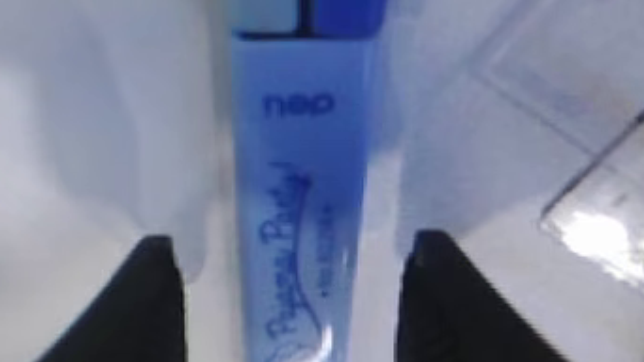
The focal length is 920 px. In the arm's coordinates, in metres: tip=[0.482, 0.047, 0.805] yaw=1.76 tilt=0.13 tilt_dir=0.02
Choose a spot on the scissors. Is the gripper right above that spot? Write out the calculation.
Scissors: pixel (302, 66)
Going straight down, the gripper lands at: (286, 252)
Gap right in the picture ≈ 0.002 m
Gap up in the picture ≈ 0.027 m
Picture right, in the arm's axes = (cos(yaw), sin(yaw)) = (cos(1.76), sin(1.76)) = (-0.188, 0.982)
Picture up, in the arm's axes = (-sin(yaw), cos(yaw)) = (-0.982, -0.188)
Move = gap right × picture right + gap up × picture up = 0.002 × (-0.188, 0.982) + 0.027 × (-0.982, -0.188) = (-0.027, -0.003) m
Goal = tip + move = (0.482, 0.047) + (-0.027, -0.003) = (0.455, 0.044) m
Distance to move = √((-0.027)² + (-0.003)²) = 0.027 m
Lined up (within 0.02 m)? 0.027 ≥ 0.02, so no
